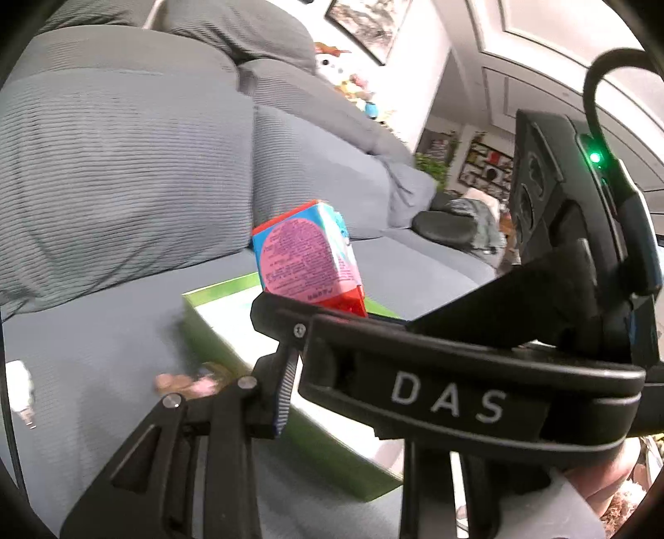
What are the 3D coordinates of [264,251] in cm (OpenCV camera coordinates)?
(-3.2, -0.9, 12.0)

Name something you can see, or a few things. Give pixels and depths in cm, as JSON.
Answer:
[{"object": "green box", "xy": [220, 315], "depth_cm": 25.7}]

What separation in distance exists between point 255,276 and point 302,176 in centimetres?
33.0

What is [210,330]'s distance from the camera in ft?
0.668

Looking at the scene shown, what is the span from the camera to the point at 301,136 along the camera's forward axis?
53.4 cm

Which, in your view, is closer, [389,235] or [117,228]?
[117,228]

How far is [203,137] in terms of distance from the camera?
0.328 meters

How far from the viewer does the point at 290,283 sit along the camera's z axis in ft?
0.369

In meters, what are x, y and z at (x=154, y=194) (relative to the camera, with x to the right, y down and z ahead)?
(-0.254, -0.109, 0.285)

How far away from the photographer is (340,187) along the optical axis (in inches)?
26.40

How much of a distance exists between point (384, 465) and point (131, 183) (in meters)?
0.449

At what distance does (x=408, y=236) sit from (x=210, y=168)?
977 millimetres

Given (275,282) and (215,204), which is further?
(215,204)

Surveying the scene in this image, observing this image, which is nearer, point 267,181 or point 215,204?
point 215,204

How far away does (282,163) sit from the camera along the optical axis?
0.510 m

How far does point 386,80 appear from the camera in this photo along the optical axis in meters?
1.116

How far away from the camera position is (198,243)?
15.27 inches

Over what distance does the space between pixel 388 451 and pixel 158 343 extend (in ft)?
0.920
